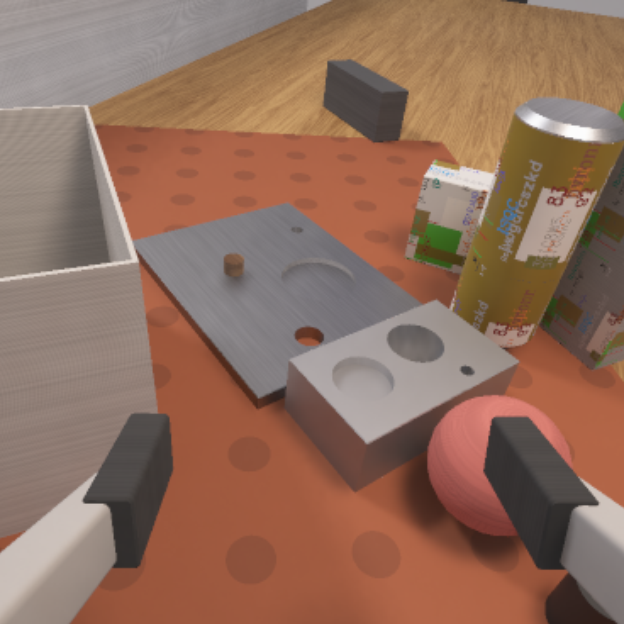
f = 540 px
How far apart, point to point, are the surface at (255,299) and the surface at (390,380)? 0.113 meters
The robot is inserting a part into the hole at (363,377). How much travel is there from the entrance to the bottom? 0.005 meters
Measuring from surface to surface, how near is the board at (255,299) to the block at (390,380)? 0.006 meters
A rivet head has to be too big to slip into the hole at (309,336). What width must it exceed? 0.017 meters
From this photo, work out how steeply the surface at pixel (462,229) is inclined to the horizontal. 90 deg
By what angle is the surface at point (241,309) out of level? 0 deg
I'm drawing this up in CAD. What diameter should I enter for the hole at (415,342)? 0.029 meters
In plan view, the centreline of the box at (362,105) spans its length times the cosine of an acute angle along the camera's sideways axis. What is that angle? 63 deg
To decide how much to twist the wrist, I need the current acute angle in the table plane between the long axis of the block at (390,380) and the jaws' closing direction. 34 deg
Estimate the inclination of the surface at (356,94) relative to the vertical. 0 deg
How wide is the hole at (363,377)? 0.029 meters
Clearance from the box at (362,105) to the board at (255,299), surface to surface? 0.191 meters
